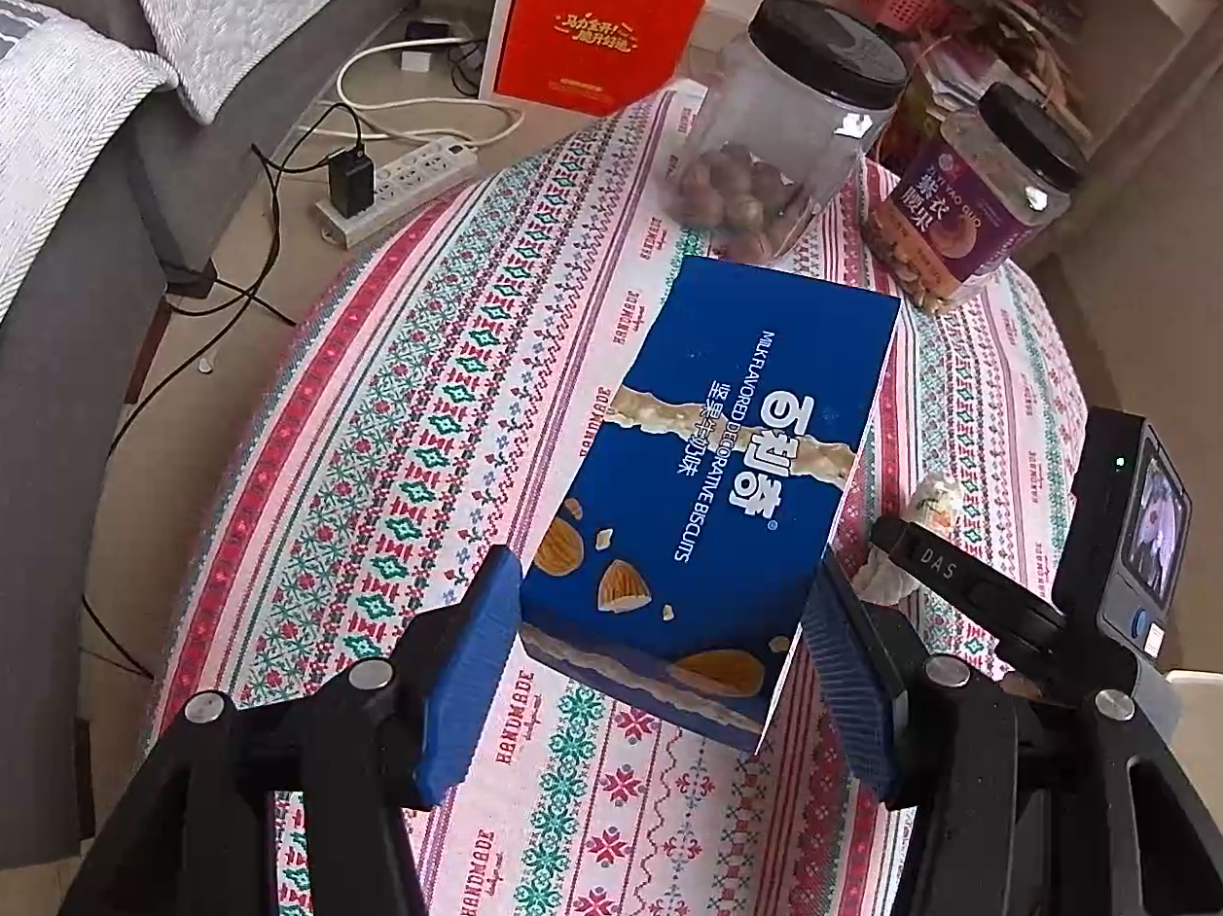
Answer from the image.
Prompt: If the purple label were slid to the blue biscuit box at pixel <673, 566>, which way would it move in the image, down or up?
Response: down

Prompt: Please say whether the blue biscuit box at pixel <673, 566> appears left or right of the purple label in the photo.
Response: left

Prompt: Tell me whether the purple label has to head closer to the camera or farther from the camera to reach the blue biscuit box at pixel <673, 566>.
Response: closer

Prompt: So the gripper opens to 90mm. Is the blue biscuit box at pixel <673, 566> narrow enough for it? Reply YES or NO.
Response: YES

